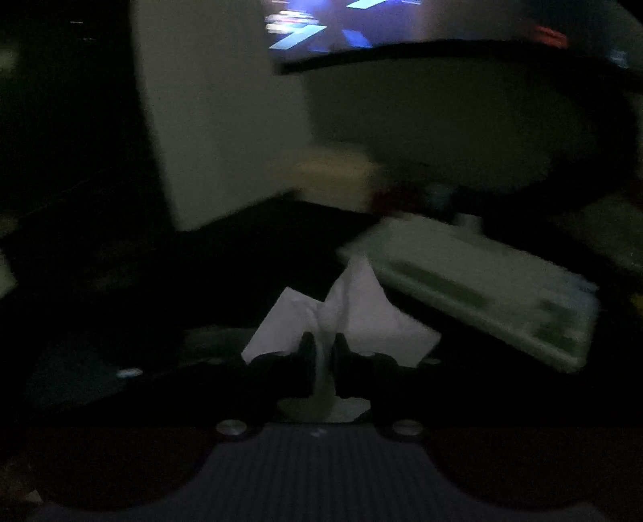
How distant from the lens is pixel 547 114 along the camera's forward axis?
31.1 cm

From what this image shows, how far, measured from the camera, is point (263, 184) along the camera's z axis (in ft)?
3.042

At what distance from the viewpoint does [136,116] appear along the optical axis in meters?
0.879

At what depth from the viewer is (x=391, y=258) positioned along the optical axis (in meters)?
0.341

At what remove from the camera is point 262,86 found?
716 mm

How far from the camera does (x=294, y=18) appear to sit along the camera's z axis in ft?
0.879

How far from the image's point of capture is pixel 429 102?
1.490ft

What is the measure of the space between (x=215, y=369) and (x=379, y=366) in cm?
4.9

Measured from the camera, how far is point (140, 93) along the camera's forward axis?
83.1 centimetres

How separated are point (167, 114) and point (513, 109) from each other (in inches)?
42.65

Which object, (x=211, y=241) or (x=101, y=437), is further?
(x=211, y=241)

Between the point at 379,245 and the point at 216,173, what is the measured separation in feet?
3.062

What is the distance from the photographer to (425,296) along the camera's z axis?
0.972ft

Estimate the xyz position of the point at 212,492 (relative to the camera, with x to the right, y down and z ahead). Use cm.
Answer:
(-1.7, 3.5, 3.7)

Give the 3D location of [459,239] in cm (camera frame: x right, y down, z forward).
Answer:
(17.1, -4.2, 34.0)

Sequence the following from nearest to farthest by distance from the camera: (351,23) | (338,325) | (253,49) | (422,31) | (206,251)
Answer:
(338,325) < (422,31) < (351,23) < (206,251) < (253,49)

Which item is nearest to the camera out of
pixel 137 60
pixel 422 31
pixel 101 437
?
pixel 101 437

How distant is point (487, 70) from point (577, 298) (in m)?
0.372

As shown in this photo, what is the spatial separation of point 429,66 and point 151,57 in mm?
973

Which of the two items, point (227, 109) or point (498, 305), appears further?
point (227, 109)

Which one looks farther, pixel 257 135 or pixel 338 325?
pixel 257 135

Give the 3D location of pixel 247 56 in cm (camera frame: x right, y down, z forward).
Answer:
(-21.0, -62.8, 68.5)

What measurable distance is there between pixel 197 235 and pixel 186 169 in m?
0.718
